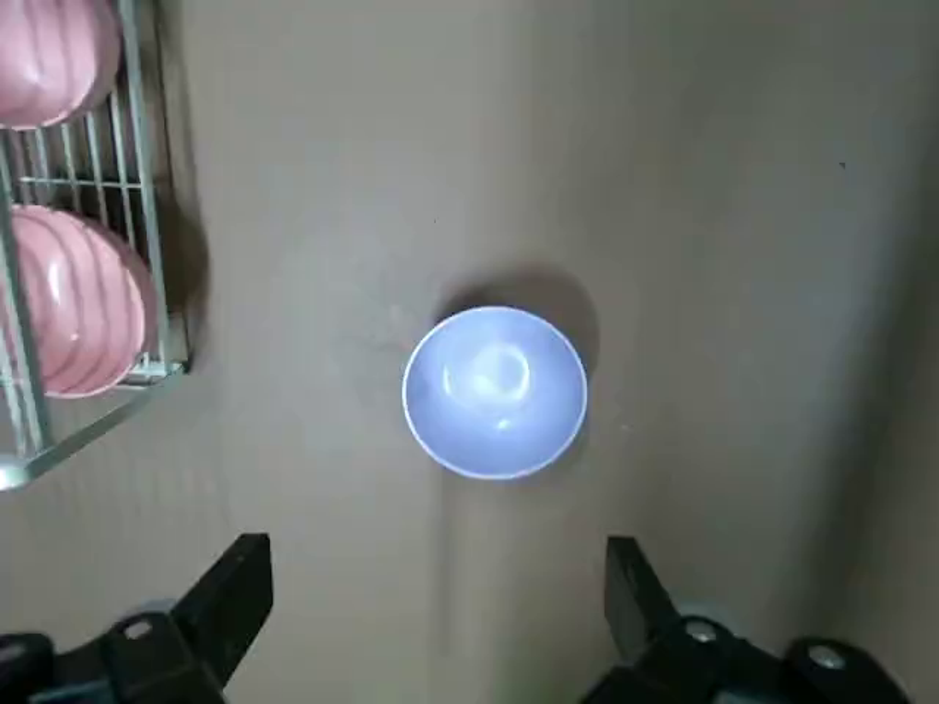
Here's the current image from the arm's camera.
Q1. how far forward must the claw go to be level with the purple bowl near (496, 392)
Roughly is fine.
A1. 31 cm

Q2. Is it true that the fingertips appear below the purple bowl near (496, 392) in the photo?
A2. yes

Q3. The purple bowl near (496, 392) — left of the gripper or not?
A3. no

